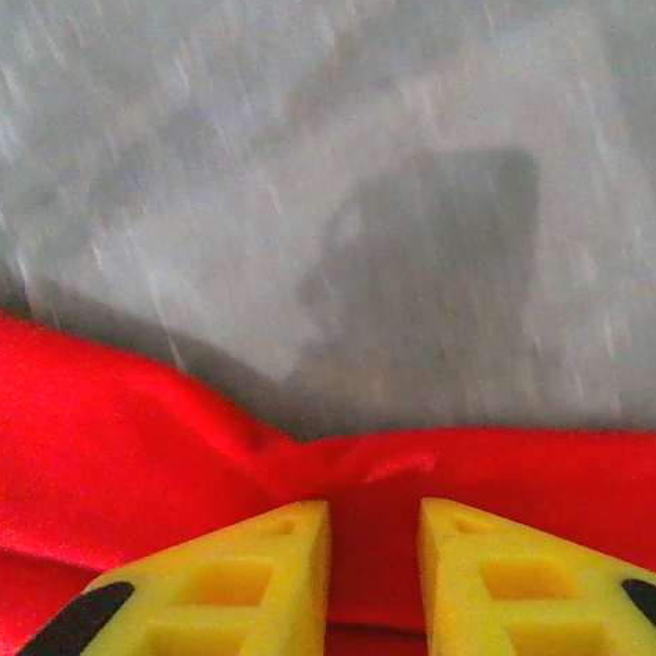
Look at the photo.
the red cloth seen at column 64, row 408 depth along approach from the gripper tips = 8 millimetres
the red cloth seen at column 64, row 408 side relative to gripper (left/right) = left
